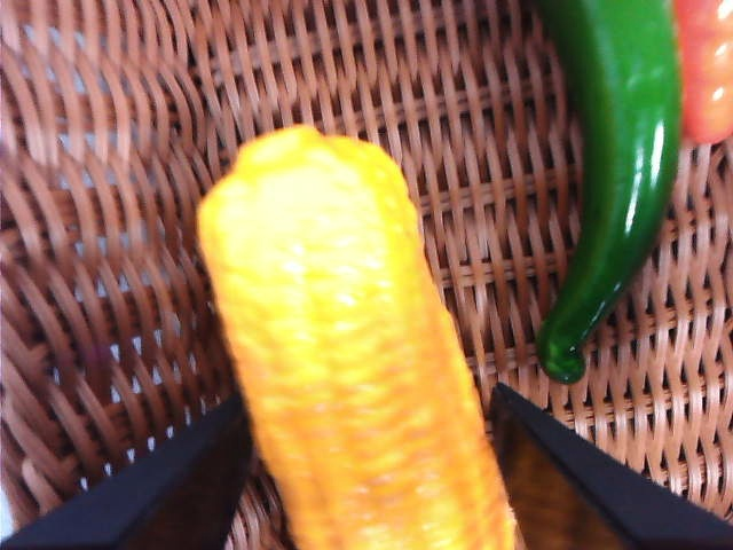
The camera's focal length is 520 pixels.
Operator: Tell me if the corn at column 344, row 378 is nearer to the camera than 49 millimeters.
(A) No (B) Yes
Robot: A
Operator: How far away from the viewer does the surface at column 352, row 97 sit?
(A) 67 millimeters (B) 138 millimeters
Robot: B
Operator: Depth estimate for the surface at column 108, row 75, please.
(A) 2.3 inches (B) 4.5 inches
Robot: B
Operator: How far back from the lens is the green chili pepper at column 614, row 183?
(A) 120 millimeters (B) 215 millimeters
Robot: A
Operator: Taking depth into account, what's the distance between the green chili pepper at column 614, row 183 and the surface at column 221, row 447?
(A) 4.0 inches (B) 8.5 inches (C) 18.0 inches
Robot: A
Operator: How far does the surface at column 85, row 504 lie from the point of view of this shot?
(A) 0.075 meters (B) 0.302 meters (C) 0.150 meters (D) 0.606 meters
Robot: A
